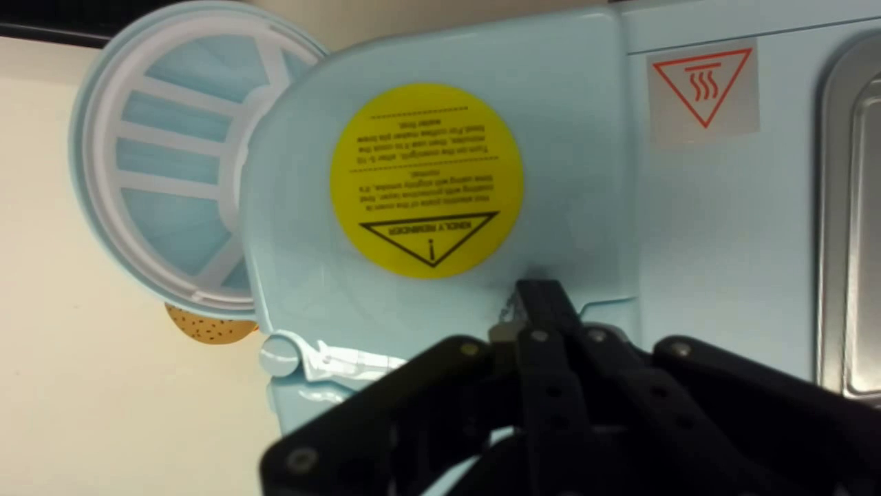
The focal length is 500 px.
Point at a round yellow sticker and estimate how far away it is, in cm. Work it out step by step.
Location: (427, 180)
Edge pixels: (426, 83), (426, 278)
Size in pixels = 278 - 83 = 195 px
Physical size ≈ 6.4 cm
Distance = focal length * physical size / size in pixels = 500 * 6.4 / 195 = 16.4 cm
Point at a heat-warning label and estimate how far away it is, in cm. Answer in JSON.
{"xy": [703, 93], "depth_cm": 16.6}
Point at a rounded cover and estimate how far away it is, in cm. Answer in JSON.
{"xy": [564, 171], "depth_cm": 16.6}
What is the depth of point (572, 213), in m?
0.17
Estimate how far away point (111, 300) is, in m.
0.40
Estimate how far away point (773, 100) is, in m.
0.17
